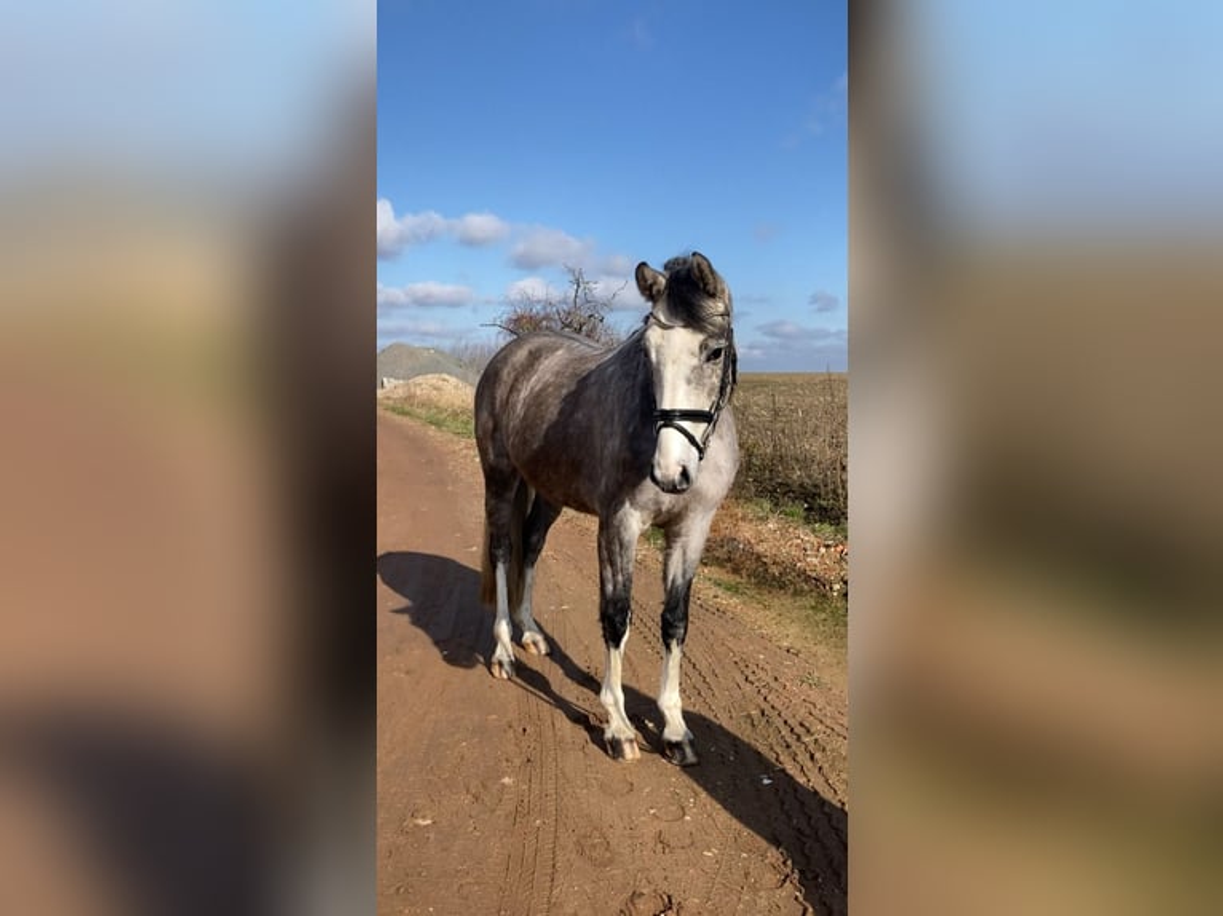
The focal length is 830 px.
Query: what depth is the horse @ (613, 468) at
Result: ~2.87 m.
